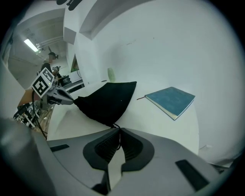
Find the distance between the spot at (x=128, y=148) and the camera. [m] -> Approximately 0.080 meters
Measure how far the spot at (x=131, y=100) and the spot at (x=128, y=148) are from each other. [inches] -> Approximately 7.7 inches
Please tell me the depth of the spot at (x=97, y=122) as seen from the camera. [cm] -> Approximately 17.9 centimeters
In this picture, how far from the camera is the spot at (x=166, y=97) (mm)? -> Approximately 222 millimeters
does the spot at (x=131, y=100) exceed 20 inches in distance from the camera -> No
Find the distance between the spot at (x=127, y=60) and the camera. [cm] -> Approximately 40.0 centimeters
